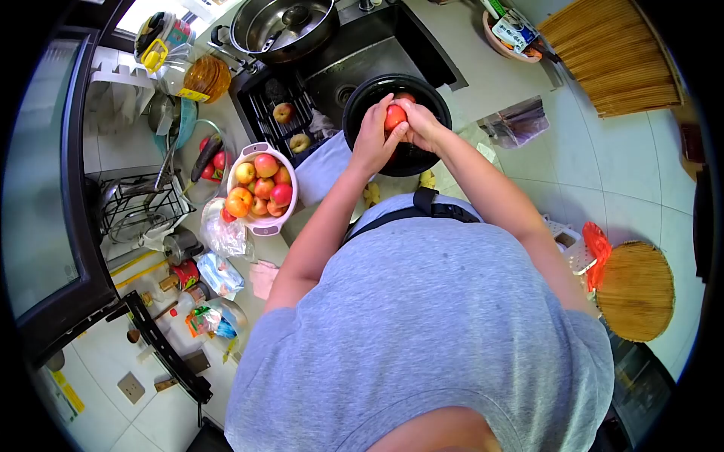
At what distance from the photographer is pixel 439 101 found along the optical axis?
0.44 meters

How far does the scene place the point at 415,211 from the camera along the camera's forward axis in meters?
0.35

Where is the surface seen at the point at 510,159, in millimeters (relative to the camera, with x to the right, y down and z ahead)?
(906, -384, 1118)

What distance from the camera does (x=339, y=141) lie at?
2.005 feet

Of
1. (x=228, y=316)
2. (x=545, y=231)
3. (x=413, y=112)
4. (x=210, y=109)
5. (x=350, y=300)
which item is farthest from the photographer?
(x=228, y=316)

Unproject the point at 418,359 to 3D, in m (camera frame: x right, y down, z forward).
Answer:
(0.047, 0.105, 0.154)

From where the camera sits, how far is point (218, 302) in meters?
0.74

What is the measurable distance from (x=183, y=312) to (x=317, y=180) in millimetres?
711

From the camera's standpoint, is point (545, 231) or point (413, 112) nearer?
point (545, 231)

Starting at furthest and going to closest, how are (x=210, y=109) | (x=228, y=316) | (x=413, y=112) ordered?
(x=228, y=316)
(x=210, y=109)
(x=413, y=112)

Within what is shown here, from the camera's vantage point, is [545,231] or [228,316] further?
[228,316]

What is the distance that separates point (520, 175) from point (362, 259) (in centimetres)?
135.9

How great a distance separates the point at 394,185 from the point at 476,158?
1033 mm

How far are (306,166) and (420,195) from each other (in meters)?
0.39

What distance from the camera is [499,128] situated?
65.0cm

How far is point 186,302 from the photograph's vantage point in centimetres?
66.0

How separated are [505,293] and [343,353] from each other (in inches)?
5.73

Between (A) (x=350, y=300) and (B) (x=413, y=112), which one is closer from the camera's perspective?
(A) (x=350, y=300)

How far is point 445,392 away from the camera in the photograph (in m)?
0.12

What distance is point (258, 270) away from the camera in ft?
2.41

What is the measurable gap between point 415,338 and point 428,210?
21.0 centimetres

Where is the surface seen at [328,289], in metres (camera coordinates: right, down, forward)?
(-0.028, 0.063, 0.215)

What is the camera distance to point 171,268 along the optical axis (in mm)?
683
